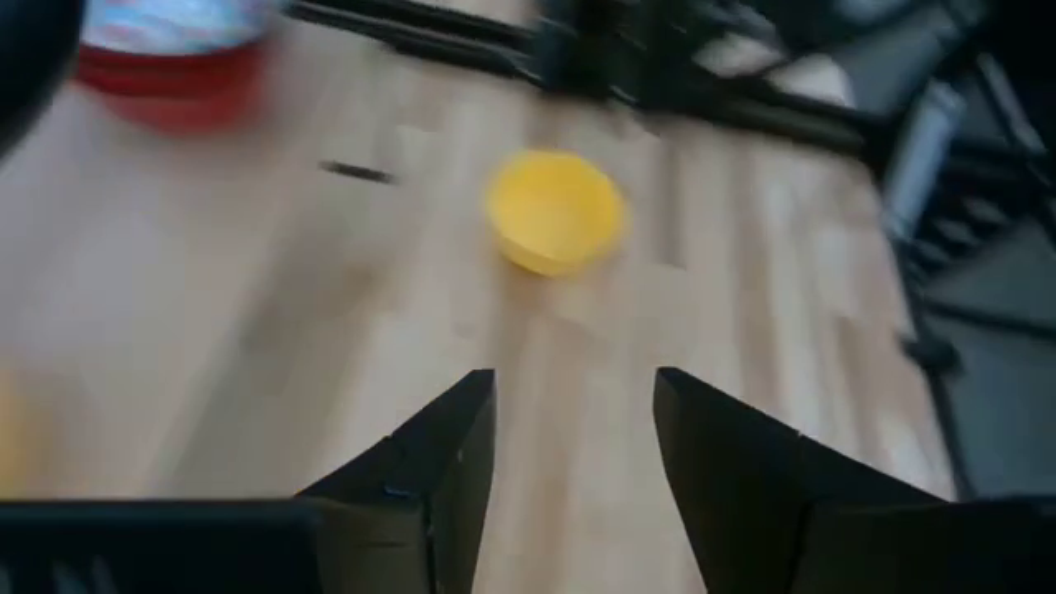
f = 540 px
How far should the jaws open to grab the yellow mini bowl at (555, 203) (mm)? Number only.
119
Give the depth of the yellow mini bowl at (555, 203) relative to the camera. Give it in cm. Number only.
51.1
